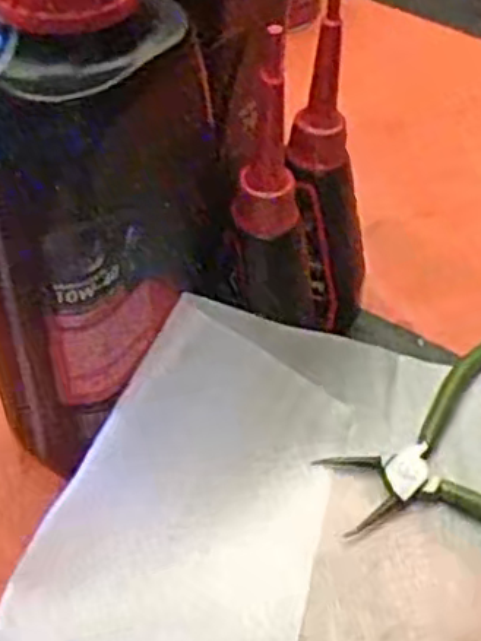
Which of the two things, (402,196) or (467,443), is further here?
(402,196)

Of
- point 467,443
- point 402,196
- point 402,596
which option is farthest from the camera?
point 402,196

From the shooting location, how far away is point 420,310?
1.581 feet

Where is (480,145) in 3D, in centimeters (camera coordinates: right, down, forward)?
(16.3, -11.9, 58.1)

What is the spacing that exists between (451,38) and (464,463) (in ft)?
1.231

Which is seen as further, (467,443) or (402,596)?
(467,443)

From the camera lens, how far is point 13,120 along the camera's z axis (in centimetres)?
27.8

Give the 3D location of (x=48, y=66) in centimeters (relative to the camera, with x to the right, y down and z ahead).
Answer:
(-5.7, -7.6, 26.1)

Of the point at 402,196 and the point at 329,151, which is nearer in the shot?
the point at 329,151

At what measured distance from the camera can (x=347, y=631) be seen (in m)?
0.366

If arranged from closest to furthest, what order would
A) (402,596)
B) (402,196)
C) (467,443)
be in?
(402,596) → (467,443) → (402,196)

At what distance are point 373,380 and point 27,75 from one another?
23.3 cm

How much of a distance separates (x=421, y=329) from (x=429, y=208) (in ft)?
0.346

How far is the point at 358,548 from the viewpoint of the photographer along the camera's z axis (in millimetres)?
389

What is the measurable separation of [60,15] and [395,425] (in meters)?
0.250

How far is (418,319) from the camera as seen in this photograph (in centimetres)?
47.6

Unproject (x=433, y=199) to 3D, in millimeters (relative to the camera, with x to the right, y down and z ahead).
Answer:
(123, -77, 548)

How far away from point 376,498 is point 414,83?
333 millimetres

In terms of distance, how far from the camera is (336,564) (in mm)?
385

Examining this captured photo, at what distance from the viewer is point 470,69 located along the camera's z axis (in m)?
0.629

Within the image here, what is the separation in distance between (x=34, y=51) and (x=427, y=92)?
1.330 feet

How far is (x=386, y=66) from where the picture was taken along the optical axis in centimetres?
61.4

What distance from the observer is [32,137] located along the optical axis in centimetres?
28.7
